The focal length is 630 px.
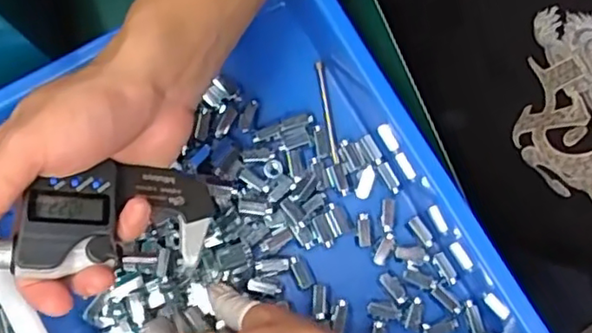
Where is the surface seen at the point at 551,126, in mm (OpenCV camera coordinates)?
(156, -25, 386)

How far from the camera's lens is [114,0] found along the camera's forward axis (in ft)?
1.609

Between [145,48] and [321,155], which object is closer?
[145,48]

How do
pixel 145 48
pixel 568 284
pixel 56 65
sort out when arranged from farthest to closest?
pixel 568 284 → pixel 56 65 → pixel 145 48

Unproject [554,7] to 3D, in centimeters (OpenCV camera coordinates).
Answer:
(13.7, -8.5, 33.8)

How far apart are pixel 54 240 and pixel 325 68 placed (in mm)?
219

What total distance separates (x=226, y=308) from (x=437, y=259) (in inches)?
5.39

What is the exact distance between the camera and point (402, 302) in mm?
397

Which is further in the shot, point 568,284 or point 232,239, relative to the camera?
point 568,284

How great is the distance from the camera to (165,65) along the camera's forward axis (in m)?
0.297

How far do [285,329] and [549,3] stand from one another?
0.223 metres

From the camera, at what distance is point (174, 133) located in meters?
0.311

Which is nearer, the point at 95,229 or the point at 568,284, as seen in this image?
the point at 95,229

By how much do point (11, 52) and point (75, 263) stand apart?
0.511 ft

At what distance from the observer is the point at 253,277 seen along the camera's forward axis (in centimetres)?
40.2

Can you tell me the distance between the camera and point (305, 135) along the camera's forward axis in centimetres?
41.8

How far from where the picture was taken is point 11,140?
269 millimetres

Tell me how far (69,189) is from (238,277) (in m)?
0.134

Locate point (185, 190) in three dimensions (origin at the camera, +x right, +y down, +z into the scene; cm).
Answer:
(-5.7, 1.2, 32.9)

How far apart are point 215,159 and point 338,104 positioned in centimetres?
9.0

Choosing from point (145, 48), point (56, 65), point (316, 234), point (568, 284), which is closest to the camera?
point (145, 48)

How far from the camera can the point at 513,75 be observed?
1.407 ft

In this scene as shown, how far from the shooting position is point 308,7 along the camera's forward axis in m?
0.446
